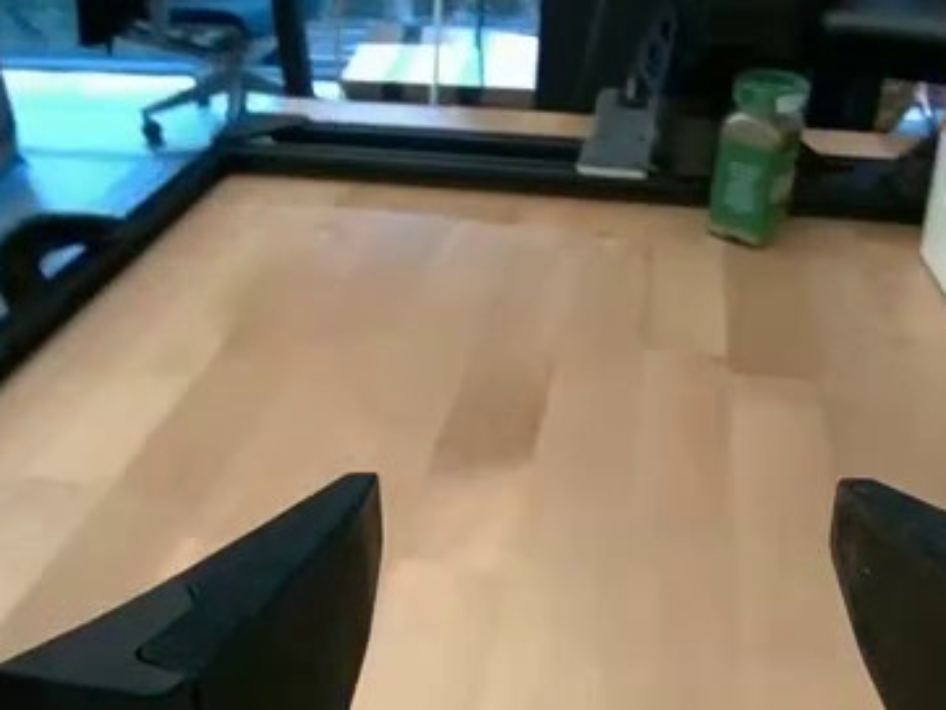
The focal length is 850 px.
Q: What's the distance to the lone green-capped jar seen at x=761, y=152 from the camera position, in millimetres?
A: I'd estimate 539 mm.
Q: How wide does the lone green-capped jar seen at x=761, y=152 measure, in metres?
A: Around 0.052 m, I'd say.
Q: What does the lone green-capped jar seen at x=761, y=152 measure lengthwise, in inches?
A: I make the lone green-capped jar seen at x=761, y=152 about 4.4 in.
